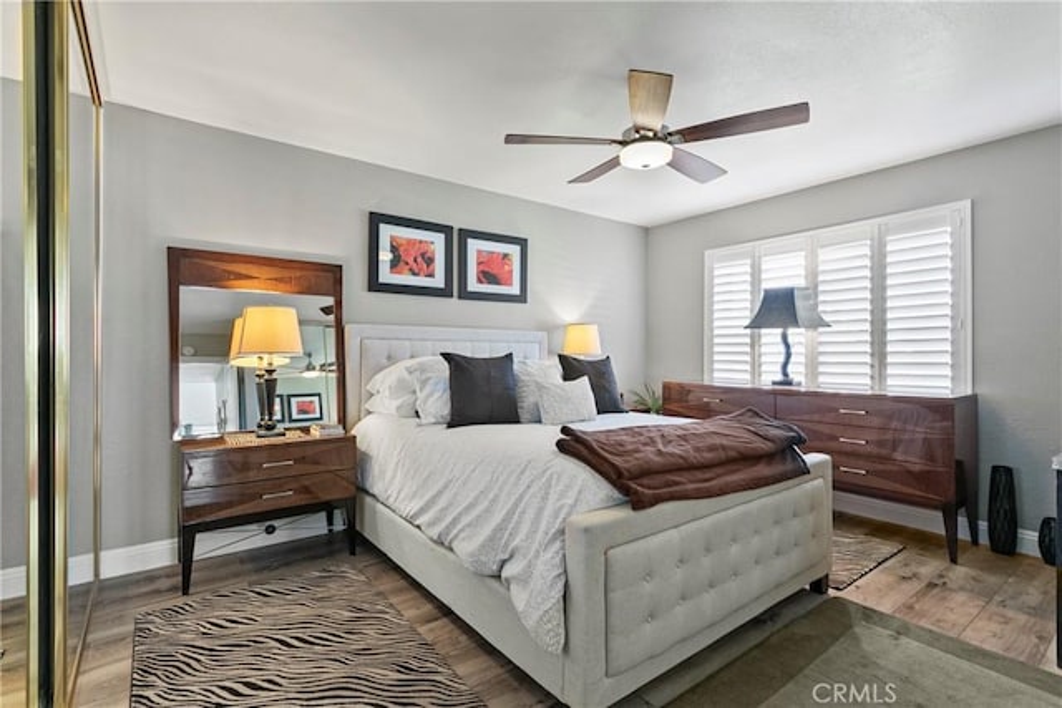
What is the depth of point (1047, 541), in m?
2.922
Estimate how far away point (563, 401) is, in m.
3.131
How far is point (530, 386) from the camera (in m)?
3.163
